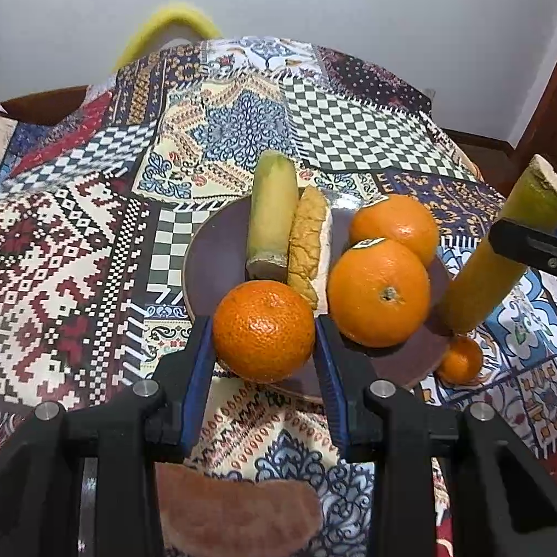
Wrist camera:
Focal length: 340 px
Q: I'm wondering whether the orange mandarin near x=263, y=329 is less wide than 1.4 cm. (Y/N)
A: N.
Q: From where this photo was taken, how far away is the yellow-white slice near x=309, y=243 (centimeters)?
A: Roughly 19.3 cm.
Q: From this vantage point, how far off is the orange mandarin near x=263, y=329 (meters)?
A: Roughly 0.101 m.
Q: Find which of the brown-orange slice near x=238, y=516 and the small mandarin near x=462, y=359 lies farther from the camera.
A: The small mandarin.
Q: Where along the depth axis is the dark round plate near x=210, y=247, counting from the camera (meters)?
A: Roughly 0.234 m.
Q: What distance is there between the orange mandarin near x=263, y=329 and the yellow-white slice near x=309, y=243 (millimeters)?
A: Roughly 99 mm.
